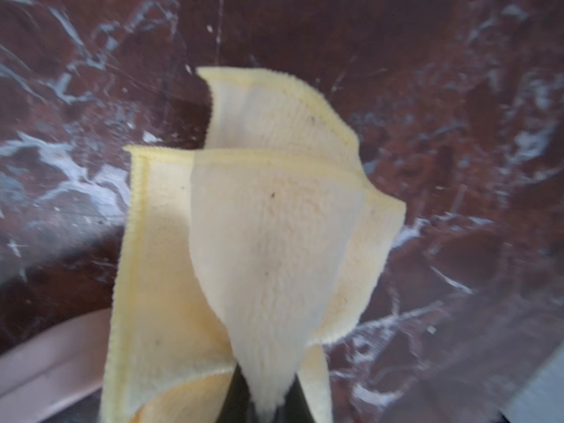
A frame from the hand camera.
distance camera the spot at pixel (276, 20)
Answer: Approx. 11.1 centimetres
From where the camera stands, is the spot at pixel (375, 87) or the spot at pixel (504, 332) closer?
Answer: The spot at pixel (375, 87)
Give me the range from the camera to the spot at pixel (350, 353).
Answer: Approx. 22.2 centimetres
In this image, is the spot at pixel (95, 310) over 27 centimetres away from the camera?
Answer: No
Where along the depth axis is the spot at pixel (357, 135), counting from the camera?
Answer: Approx. 14.2 centimetres
